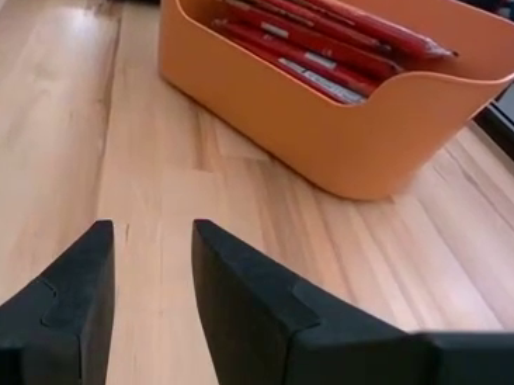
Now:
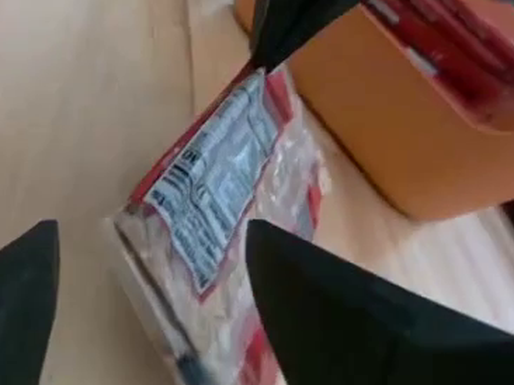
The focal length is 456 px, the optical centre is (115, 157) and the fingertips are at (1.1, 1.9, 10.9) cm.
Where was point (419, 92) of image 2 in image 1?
[290, 90]
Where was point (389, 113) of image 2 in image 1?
[282, 113]
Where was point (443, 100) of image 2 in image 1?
[310, 90]
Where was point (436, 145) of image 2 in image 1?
[324, 129]
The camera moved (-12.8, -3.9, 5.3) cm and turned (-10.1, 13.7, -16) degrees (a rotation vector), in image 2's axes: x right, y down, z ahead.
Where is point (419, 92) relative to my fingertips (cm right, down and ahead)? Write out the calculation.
Same point in image 1: (290, 90)
Lens distortion: small
With the camera's turn undone = (290, 90) rotated by (10.1, -13.7, 16) degrees = (200, 48)
Parallax in x = 200 - 419 = -219 px
Pixels from centre = 200 - 115 = 85 px
Depth = (focal length · move right - pixels from centre · move ahead) / parallax = (456 · (-12.8) - 85 · 5.3) / (-219) = (-5836.8 - 450.5) / (-219) = -6287.3 / (-219) = 28.7 cm
Right of the camera ≈ 19.4 cm
Down from the camera ≈ -4.2 cm
From the fingertips = (right, down, depth) - fingertips = (19.4, -4.2, 28.7) - (1.1, 1.9, 10.9) = (18.3, -6.1, 17.8) cm
Would the fingertips close on that exact spot? no
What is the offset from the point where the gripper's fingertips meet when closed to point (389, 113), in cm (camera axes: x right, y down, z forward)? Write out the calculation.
Same point in image 1: (282, 113)
Lens distortion: small
With the camera's turn undone = (282, 113) rotated by (10.1, -13.7, 16) degrees = (186, 67)
Parallax in x = 186 - 389 = -203 px
Pixels from centre = 186 - 115 = 71 px
Depth = (focal length · move right - pixels from centre · move ahead) / parallax = (456 · (-12.8) - 71 · 5.3) / (-203) = (-5836.8 - 376.3) / (-203) = -6213.1 / (-203) = 30.6 cm
Right of the camera ≈ 18.6 cm
Down from the camera ≈ -3.0 cm
From the fingertips = (right, down, depth) - fingertips = (18.6, -3.0, 30.6) - (1.1, 1.9, 10.9) = (17.5, -4.9, 19.7) cm
Would the fingertips close on that exact spot? no
